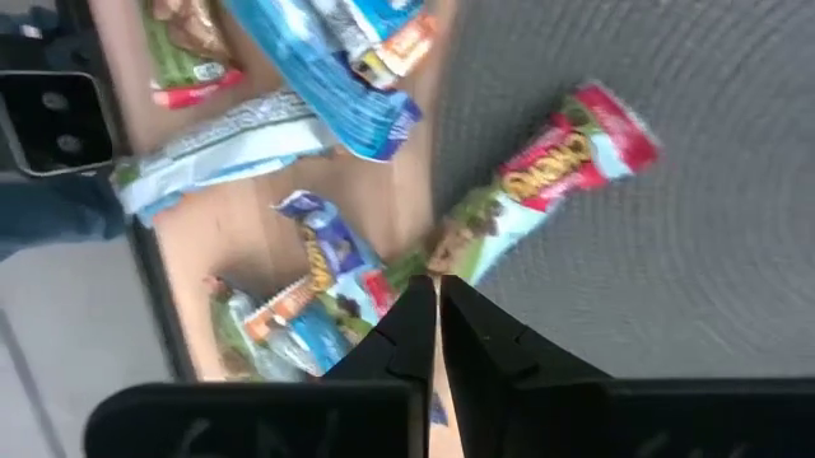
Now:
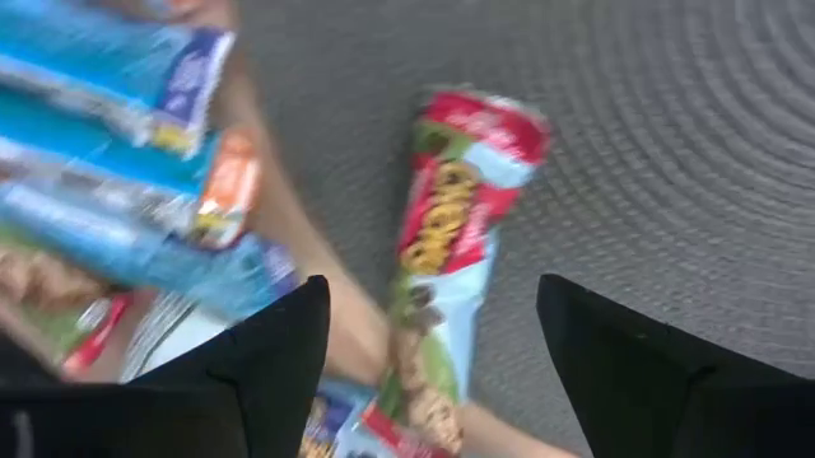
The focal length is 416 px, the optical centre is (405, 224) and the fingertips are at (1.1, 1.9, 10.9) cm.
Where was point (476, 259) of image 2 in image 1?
[541, 209]
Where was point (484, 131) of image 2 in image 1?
[614, 130]
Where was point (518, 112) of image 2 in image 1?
[643, 133]
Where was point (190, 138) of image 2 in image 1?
out of view
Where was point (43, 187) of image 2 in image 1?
out of view
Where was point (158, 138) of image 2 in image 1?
out of view
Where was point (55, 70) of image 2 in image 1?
out of view
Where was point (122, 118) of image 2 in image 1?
out of view
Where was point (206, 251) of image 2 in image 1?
[363, 83]
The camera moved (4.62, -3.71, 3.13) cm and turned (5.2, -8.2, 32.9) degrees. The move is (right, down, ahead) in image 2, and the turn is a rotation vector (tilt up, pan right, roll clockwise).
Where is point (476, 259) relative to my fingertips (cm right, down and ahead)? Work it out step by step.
Same point in image 1: (541, 209)
Lens distortion: small
Without the rotation = (541, 209) rotated by (-5.2, 8.2, -32.9) degrees = (585, 153)
Disparity in x = 585 - 476 = 109 px
Pixels from centre = 585 - 405 = 180 px
Depth = (focal length · move right - pixels from centre · move ahead) / disparity = (416 · 4.62 - 180 · 3.13) / 109 = (1921.92 - 563.4) / 109 = 1358.52 / 109 = 12.5 cm
Right of the camera = (x - centre x) · depth / focal length = (476 - 405) · 12.5 / 416 = 2.1 cm
Down from the camera = (y - centre y) · depth / focal length = (259 - 224) · 12.5 / 416 = 1.1 cm
From the fingertips = (right, down, depth) - fingertips = (2.1, 1.1, 12.5) - (1.1, 1.9, 10.9) = (1.0, -0.8, 1.6) cm
Is that point where the fingertips would close? no
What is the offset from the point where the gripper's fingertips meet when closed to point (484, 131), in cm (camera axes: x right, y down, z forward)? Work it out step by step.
Same point in image 1: (614, 130)
Lens distortion: small
Without the rotation = (614, 130) rotated by (-5.2, 8.2, -32.9) degrees = (603, 43)
Disparity in x = 603 - 484 = 119 px
Pixels from centre = 603 - 405 = 198 px
Depth = (focal length · move right - pixels from centre · move ahead) / disparity = (416 · 4.62 - 198 · 3.13) / 119 = (1921.92 - 619.74) / 119 = 1302.18 / 119 = 10.9 cm
Right of the camera = (x - centre x) · depth / focal length = (484 - 405) · 10.9 / 416 = 2.1 cm
Down from the camera = (y - centre y) · depth / focal length = (131 - 224) · 10.9 / 416 = -2.4 cm
From the fingertips = (right, down, depth) - fingertips = (2.1, -2.4, 10.9) - (1.1, 1.9, 10.9) = (1.0, -4.3, 0.0) cm
Is that point where the fingertips would close? no
